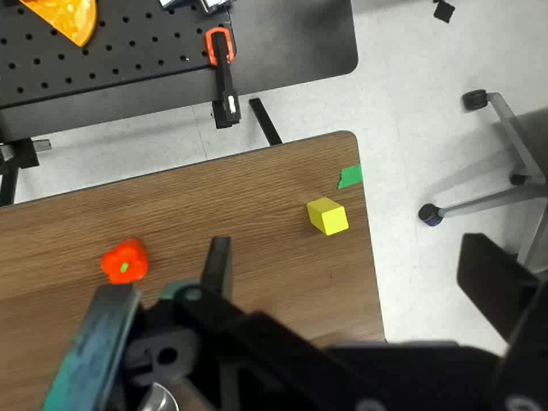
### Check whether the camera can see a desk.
yes

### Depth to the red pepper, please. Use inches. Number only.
17.5

